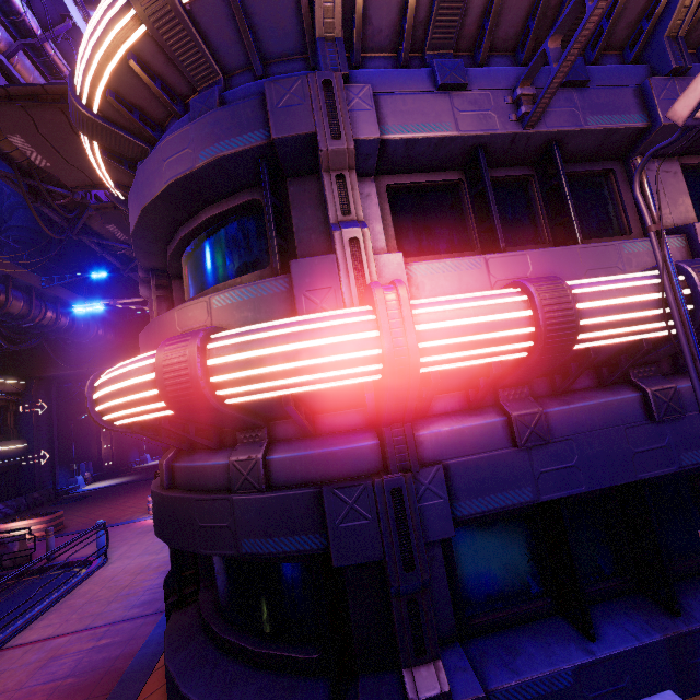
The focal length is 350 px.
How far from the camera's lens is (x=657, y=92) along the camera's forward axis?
198 inches

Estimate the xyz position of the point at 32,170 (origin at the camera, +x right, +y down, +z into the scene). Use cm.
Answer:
(-1189, -673, 1309)

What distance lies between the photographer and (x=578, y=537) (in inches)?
186

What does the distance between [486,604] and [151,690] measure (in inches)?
204

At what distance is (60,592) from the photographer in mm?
9344

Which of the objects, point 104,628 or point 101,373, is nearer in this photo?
point 101,373

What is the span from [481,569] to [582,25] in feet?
20.9

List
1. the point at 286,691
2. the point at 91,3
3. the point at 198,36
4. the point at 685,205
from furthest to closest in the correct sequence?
1. the point at 91,3
2. the point at 685,205
3. the point at 198,36
4. the point at 286,691

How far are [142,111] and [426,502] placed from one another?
263 inches

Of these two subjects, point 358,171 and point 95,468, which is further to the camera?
point 95,468

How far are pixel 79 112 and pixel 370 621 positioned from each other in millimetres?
8022

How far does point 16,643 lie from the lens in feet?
23.6

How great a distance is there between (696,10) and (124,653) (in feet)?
45.7

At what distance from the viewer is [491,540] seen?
4.58 m

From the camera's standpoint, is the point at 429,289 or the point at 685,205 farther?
the point at 685,205

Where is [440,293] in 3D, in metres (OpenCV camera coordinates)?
(1.10, -0.68, 4.25)

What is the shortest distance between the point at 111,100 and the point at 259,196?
8.68 feet

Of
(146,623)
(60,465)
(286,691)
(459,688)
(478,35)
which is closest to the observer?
(459,688)

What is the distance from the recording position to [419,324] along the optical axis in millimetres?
3264

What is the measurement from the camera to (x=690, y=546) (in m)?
4.92

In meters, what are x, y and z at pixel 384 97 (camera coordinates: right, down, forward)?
(0.45, -3.30, 4.58)

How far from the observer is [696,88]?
2859 mm

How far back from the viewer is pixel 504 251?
4617mm
